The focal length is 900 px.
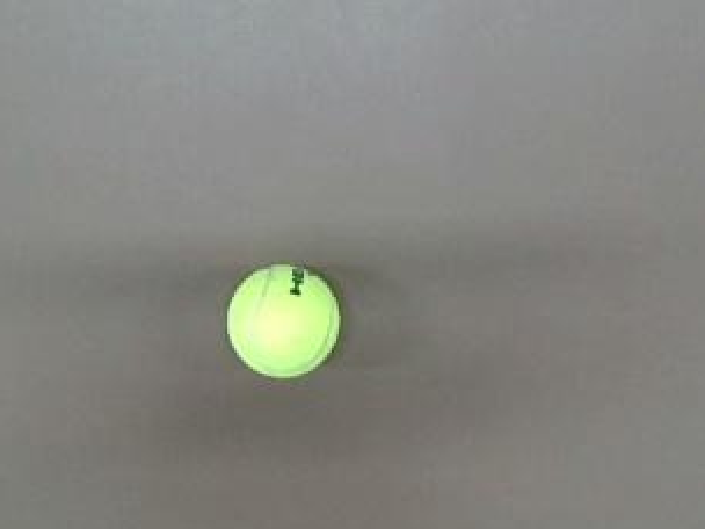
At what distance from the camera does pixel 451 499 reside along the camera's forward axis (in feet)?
1.94

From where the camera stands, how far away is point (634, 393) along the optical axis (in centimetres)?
58.1

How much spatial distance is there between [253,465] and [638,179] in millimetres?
303

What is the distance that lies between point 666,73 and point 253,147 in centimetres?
25.2

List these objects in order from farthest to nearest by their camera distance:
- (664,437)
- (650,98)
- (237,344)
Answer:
(664,437), (650,98), (237,344)

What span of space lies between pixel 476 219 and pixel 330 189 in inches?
3.62

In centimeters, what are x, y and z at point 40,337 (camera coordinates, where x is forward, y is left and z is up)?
(56.5, 19.8, -4.6)

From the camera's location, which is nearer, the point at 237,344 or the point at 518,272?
the point at 237,344

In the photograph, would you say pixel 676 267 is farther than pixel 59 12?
Yes

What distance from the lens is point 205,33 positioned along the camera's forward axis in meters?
0.53

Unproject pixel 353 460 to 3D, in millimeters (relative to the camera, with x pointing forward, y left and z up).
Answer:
(586, 0, -128)

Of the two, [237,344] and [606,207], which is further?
[606,207]

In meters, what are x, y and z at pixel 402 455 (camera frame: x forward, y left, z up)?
(0.586, -0.032, -0.125)

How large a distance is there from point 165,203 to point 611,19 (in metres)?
0.29

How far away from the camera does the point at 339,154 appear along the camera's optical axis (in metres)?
0.55

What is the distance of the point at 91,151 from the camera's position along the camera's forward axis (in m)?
0.54

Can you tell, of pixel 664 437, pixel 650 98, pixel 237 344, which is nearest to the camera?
pixel 237 344

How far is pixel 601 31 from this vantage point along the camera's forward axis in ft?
1.76

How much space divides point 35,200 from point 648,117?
377mm

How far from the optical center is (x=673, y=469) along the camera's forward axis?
0.59m

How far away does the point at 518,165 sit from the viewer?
0.55m

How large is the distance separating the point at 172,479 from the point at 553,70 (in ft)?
1.16

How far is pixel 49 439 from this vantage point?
57.9cm
